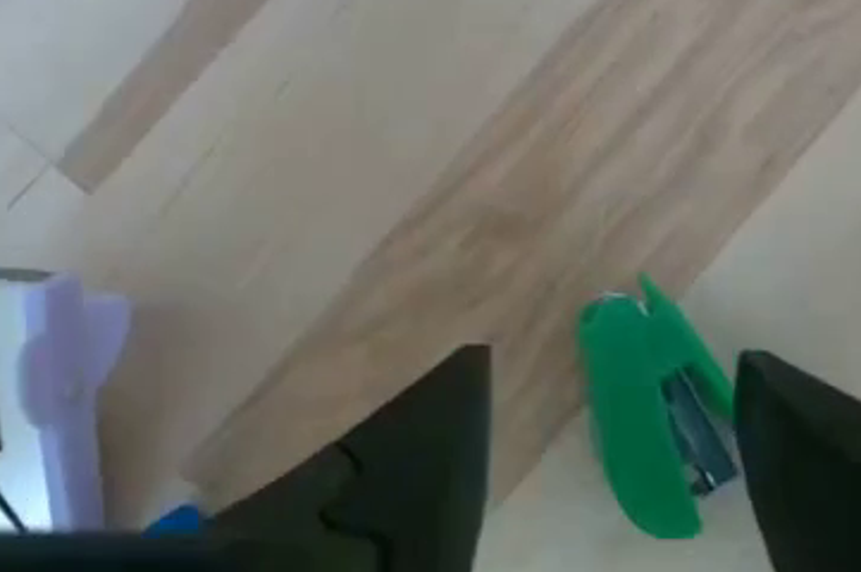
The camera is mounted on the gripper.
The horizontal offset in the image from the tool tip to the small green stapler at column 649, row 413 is 0.8 cm right.
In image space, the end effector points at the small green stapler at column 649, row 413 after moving down.
